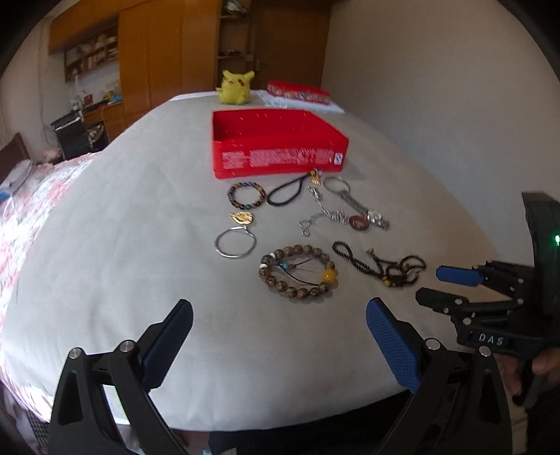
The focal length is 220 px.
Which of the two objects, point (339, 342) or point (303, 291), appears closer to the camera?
point (339, 342)

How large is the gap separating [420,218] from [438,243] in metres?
0.060

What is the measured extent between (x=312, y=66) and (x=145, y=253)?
119.70 inches

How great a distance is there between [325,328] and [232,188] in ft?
0.775

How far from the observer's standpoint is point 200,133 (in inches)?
19.20

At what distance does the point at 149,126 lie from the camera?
21.47 inches

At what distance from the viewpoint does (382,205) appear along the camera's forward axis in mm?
334

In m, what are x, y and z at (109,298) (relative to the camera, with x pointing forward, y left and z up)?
(0.173, 0.185, -0.066)

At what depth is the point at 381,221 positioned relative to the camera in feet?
0.961

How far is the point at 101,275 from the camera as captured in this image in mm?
189

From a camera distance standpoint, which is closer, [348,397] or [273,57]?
[348,397]

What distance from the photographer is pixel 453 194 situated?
2.830ft

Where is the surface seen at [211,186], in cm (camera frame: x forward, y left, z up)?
(32.3, 10.8, 8.3)

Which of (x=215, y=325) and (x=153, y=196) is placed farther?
(x=153, y=196)

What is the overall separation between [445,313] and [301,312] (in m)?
0.132

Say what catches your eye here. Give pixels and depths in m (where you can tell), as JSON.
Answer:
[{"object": "silver bangle", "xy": [235, 243]}, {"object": "black cord", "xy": [287, 191]}, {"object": "dark bead bracelet", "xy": [247, 195]}, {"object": "yellow plush toy", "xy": [235, 87], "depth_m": 0.682}, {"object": "white cloth", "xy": [310, 105], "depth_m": 0.779}, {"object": "floral quilt", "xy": [32, 210]}]

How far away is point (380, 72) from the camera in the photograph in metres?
1.183

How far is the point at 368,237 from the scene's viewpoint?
27.5 cm
